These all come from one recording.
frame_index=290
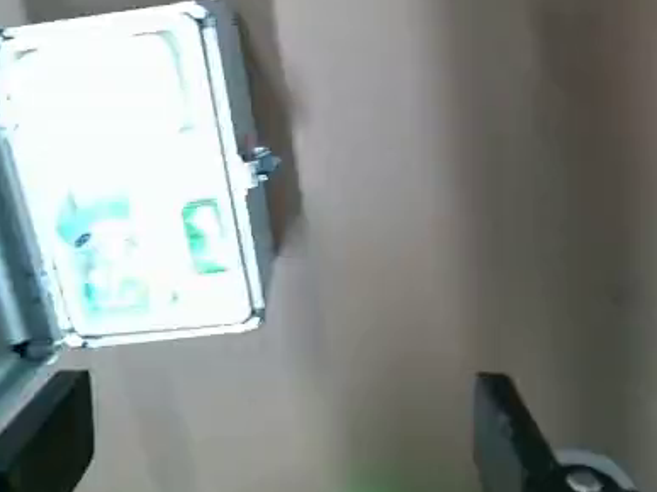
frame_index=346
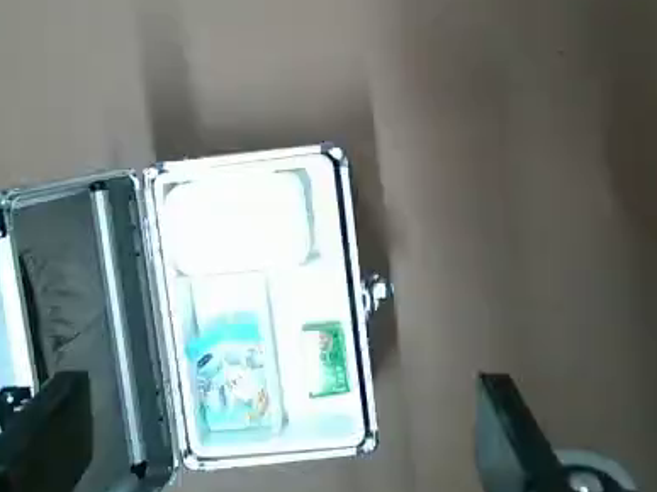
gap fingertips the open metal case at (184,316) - 41 centimeters
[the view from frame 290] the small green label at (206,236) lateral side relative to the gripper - left
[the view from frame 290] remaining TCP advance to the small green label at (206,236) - 36 centimeters
